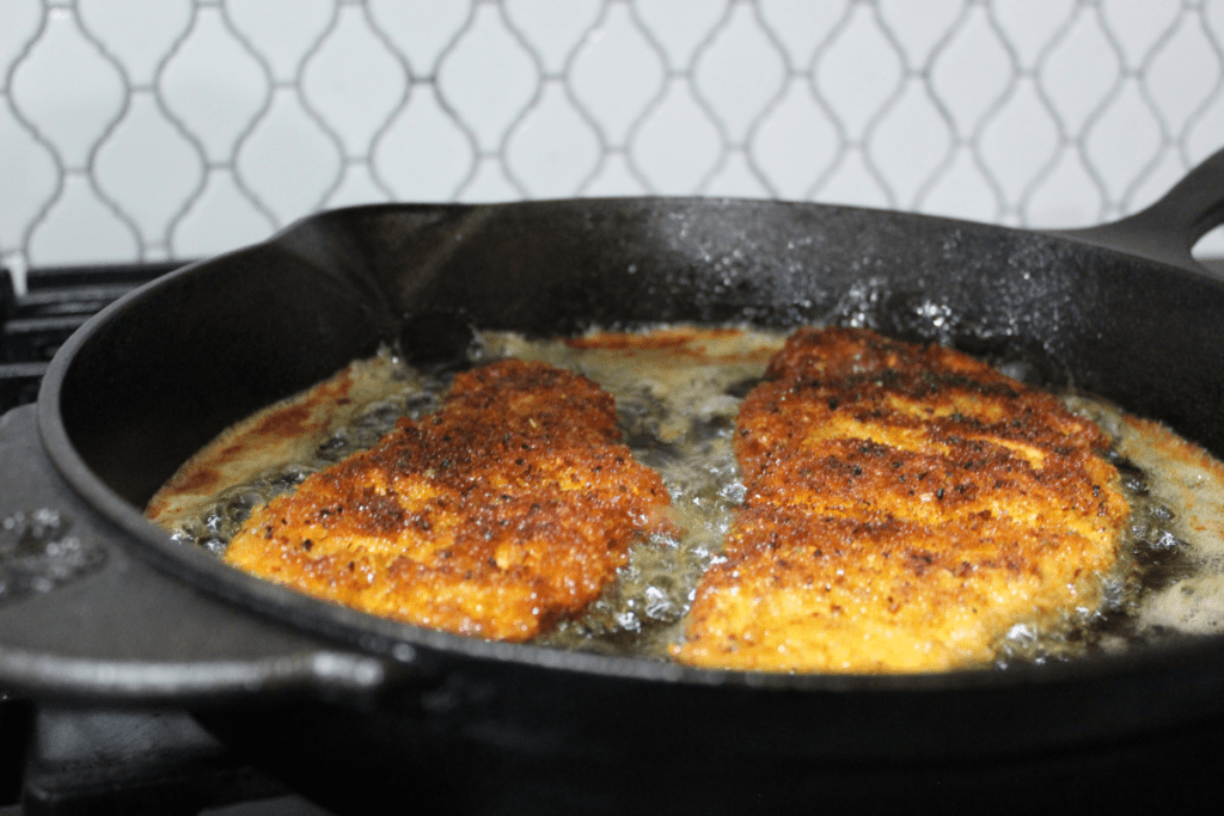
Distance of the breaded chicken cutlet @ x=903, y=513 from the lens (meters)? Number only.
0.371

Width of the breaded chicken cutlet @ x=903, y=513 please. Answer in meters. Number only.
0.103

